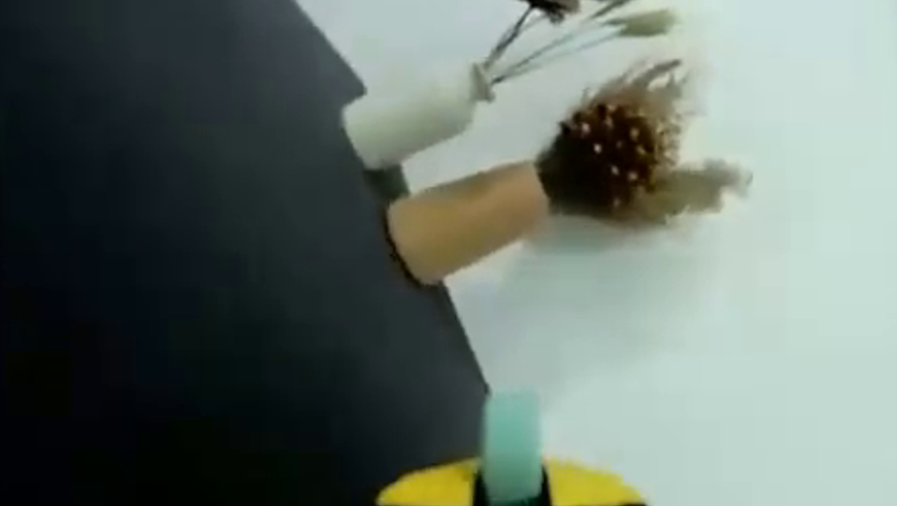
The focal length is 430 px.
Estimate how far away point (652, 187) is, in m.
0.417
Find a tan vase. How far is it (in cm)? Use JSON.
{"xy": [463, 218], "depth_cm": 36.8}
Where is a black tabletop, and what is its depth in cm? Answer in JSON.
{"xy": [149, 275], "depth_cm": 9.4}
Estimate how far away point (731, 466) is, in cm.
46.2
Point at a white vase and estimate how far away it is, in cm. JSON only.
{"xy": [408, 116], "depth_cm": 36.1}
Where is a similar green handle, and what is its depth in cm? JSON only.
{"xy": [508, 468], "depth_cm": 9.3}
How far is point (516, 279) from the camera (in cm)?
51.0
